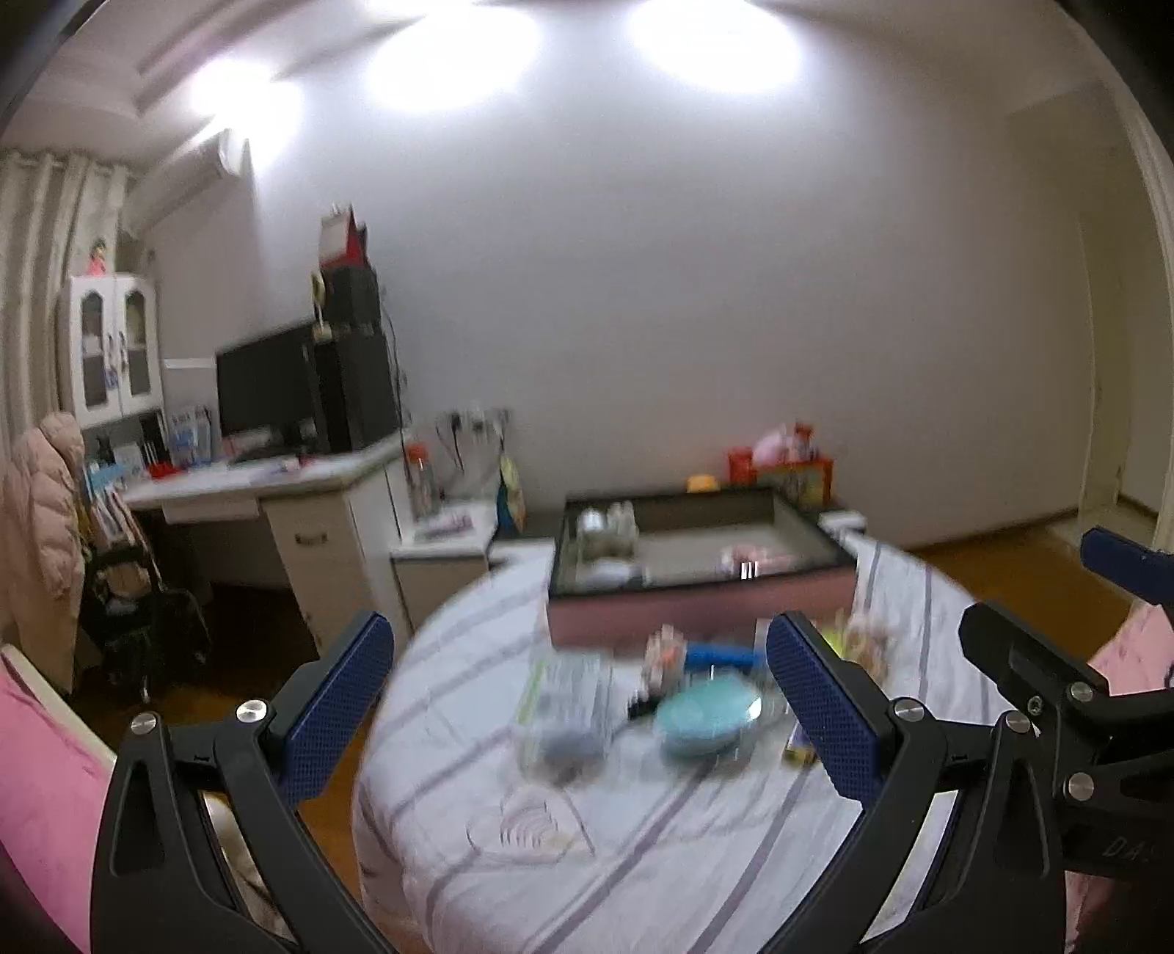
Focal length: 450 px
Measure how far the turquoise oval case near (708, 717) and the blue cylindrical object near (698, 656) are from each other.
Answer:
Approximately 0.078 m.
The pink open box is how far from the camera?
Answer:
Approximately 0.541 m.
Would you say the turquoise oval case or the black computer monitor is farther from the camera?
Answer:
The black computer monitor.
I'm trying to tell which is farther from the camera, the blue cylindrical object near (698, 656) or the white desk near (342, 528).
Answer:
The white desk.
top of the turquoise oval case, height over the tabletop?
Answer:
Approximately 0.026 m.
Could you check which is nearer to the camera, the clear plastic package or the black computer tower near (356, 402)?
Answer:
The clear plastic package.
